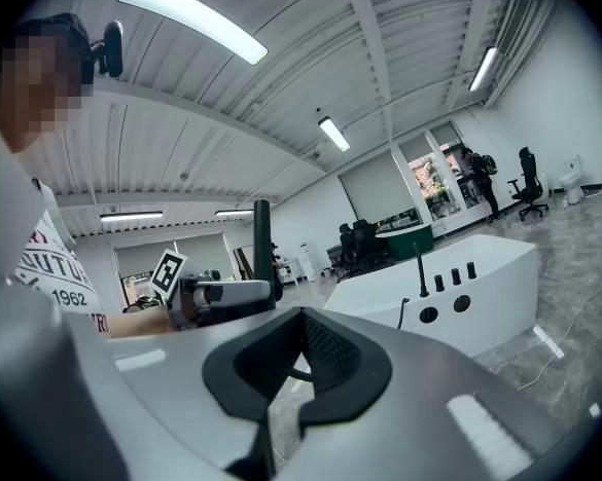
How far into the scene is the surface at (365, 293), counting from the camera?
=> 112.5cm
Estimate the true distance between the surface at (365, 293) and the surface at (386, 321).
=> 36.8cm
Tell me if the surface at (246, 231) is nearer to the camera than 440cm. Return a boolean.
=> False
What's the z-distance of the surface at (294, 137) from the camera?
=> 241.5cm
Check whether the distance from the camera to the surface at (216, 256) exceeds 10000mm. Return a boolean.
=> False
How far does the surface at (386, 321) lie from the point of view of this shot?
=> 76.1cm
